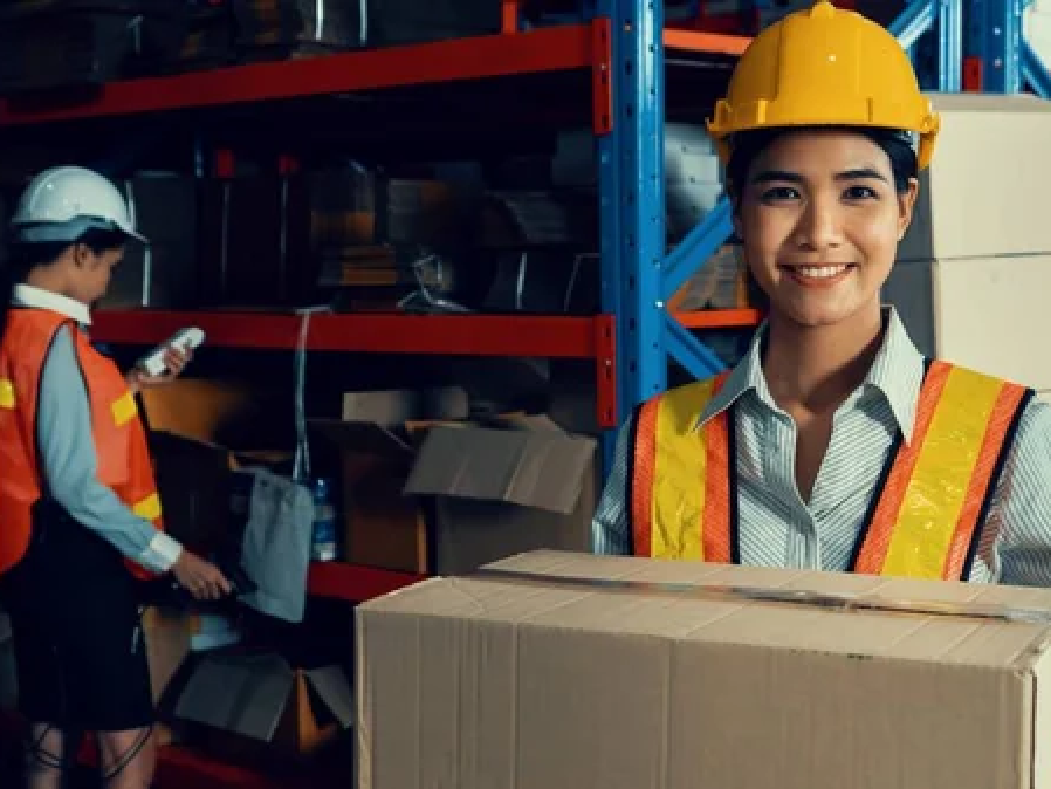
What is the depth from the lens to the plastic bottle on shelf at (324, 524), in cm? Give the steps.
Edges: (323, 477), (324, 561)
Physical span parallel to the image plane ~ 19.8 cm
Apparent span = sqrt((324 - 323)**2 + (561 - 477)**2) = 84 px
Focal length ~ 1680 px
Depth = focal length * physical span / apparent span = 1680 * 19.8 / 84 = 396.0 cm
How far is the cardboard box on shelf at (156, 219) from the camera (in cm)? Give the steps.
Edges: (161, 171), (147, 307)
Physical span parallel to the image plane ~ 36.7 cm
Apparent span = sqrt((161 - 147)**2 + (307 - 171)**2) = 137 px
Depth = focal length * physical span / apparent span = 1680 * 36.7 / 137 = 450.0 cm
